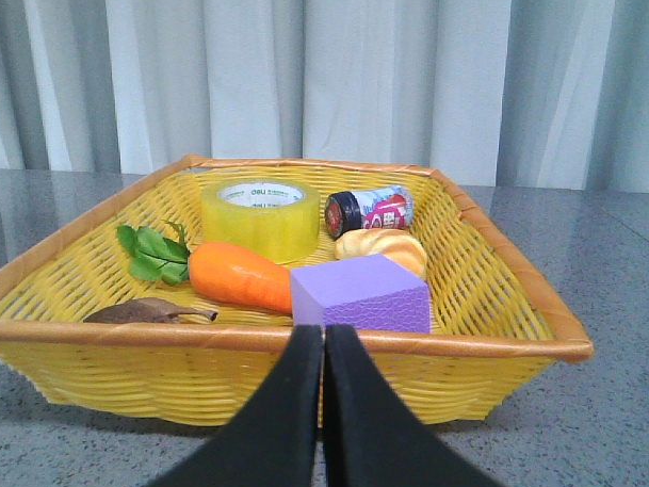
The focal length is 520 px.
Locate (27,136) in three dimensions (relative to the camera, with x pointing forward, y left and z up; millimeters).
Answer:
(746, 421, 151)

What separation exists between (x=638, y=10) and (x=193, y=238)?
614 millimetres

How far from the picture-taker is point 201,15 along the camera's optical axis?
0.66 metres

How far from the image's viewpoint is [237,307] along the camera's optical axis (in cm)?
37.9

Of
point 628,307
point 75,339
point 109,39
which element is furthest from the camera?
point 109,39

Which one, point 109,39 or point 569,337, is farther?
point 109,39

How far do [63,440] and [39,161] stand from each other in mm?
601

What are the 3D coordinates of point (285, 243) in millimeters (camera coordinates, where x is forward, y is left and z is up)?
(444, 33, 0)

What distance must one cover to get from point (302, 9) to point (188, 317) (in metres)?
0.48

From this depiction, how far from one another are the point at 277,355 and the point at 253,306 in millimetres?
153

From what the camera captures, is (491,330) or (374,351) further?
(491,330)

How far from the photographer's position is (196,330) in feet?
0.69

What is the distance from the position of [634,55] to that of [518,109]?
0.500 ft

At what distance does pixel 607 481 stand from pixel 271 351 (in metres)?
0.17

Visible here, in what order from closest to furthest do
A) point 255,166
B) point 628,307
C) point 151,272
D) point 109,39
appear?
point 151,272 < point 628,307 < point 255,166 < point 109,39

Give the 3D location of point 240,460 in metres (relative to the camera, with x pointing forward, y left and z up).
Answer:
(0.061, 0.010, -0.025)

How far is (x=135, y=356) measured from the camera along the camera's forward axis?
0.726 feet

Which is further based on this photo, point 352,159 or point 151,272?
point 352,159

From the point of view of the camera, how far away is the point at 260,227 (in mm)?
432

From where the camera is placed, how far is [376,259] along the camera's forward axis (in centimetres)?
30.5

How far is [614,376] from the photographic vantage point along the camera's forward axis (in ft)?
1.09

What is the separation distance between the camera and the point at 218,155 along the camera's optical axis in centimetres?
72.6

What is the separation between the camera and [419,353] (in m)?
0.22
